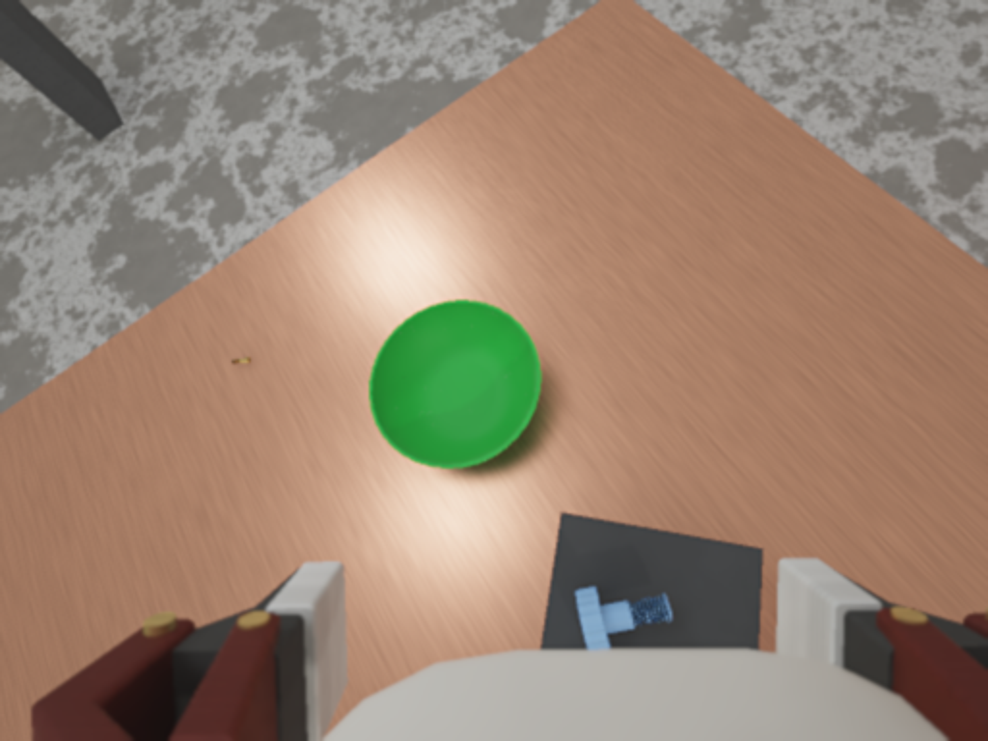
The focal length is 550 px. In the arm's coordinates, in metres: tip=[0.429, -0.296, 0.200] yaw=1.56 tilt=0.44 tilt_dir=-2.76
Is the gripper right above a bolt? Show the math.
Bolt: pixel (616, 616)
Spot straight below the gripper: (592, 584)
Gap right in the image ≈ 0.014 m
Gap up in the image ≈ -0.017 m
Image right, in the arm's axes = (cos(yaw), sin(yaw)) = (cos(1.56), sin(1.56)) = (0.011, 1.000)
Image up, in the arm's axes = (-sin(yaw), cos(yaw)) = (-1.000, 0.011)
Move = gap right × image right + gap up × image up = 0.014 × (0.011, 1.000) + (-0.017) × (-1.000, 0.011) = (0.017, 0.014) m
Goal = tip + move = (0.429, -0.296) + (0.017, 0.014) = (0.446, -0.282) m
Distance to move = √(0.017² + 0.014²) = 0.022 m
Lined up (within 0.02 m)? 0.022 ≥ 0.02, so no
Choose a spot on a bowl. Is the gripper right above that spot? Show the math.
Bowl: pixel (454, 384)
Spot straight below the gripper: (592, 584)
Gap right in the image ≈ -0.110 m
Gap up in the image ≈ 0.160 m
Image right, in the arm's axes = (cos(yaw), sin(yaw)) = (cos(1.56), sin(1.56)) = (0.011, 1.000)
Image up, in the arm's axes = (-sin(yaw), cos(yaw)) = (-1.000, 0.011)
Move = gap right × image right + gap up × image up = -0.110 × (0.011, 1.000) + 0.160 × (-1.000, 0.011) = (-0.161, -0.108) m
Goal = tip + move = (0.429, -0.296) + (-0.161, -0.108) = (0.268, -0.404) m
Distance to move = √((-0.161)² + (-0.108)²) = 0.194 m
Lined up (within 0.02 m)? 0.194 ≥ 0.02, so no
